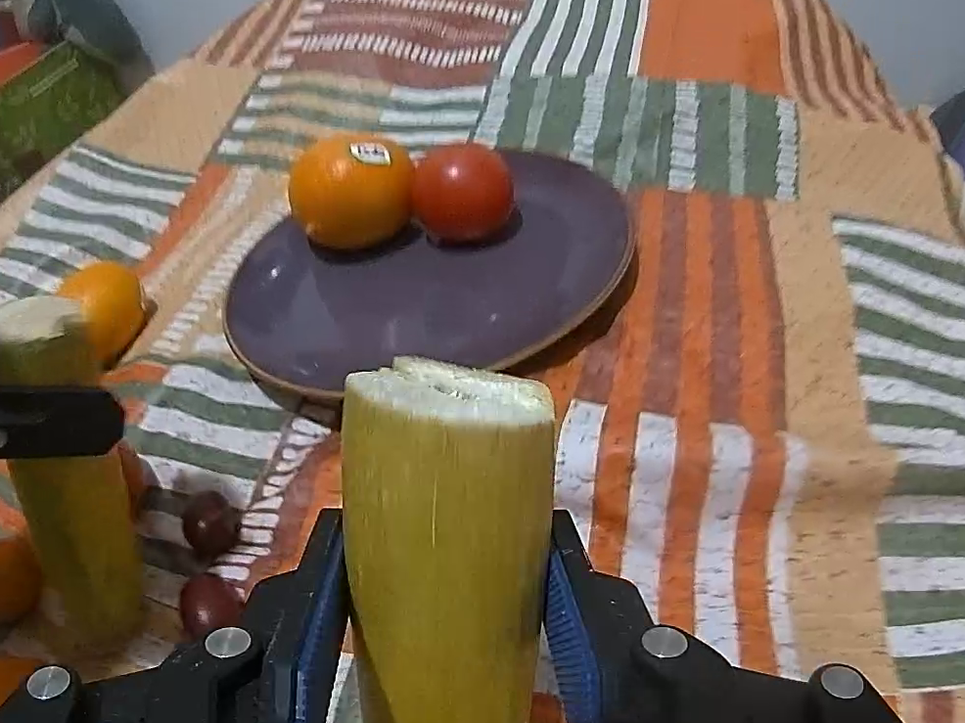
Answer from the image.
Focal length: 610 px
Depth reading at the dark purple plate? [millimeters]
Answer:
About 280 millimeters
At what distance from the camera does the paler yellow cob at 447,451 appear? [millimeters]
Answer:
About 85 millimeters
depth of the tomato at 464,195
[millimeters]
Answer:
About 271 millimeters
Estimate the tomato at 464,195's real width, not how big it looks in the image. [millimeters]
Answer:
About 48 millimeters
